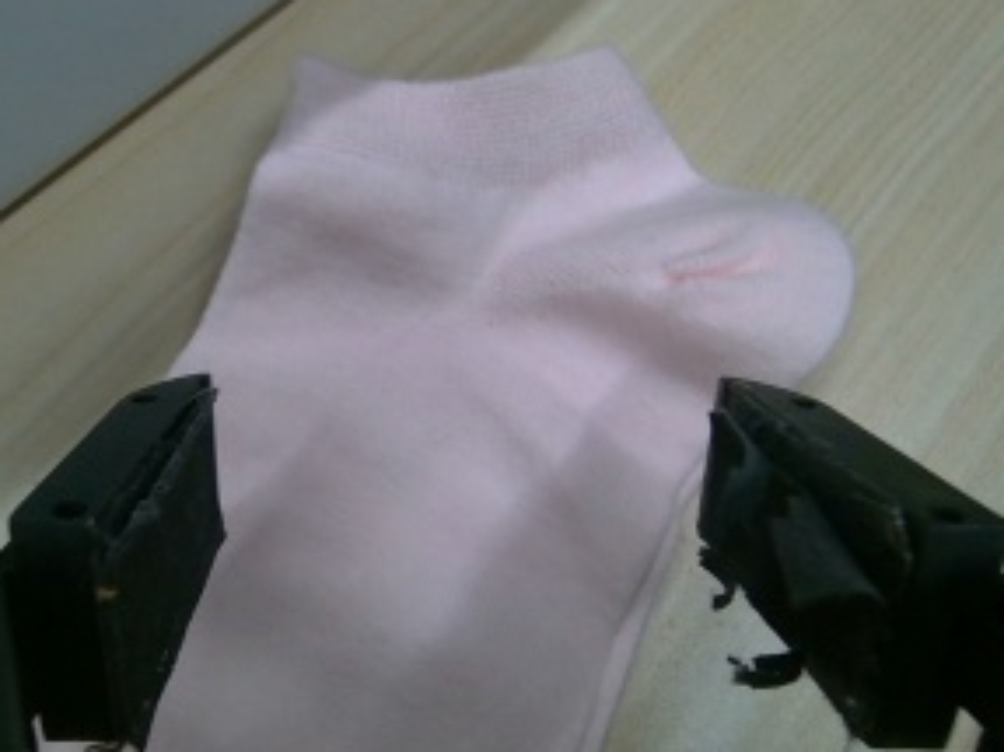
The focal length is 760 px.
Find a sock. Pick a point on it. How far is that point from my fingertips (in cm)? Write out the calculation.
Where the fingertips would meet: pixel (460, 439), depth ≈ 11.4 cm
Sock: pixel (502, 292), depth ≈ 13.8 cm
Ahead = object depth − fingertip depth = 13.8 − 11.4 = 2.4 cm
Right of the fingertips ≈ 1.0 cm
Down from the fingertips ≈ -2.5 cm
Straight-line distance = √(ahead² + right² + down²) = √(2.4² + 1.0² + (-2.5)²) = 3.6 cm
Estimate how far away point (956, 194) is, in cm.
15.2
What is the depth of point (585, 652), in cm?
11.9
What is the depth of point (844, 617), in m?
0.07
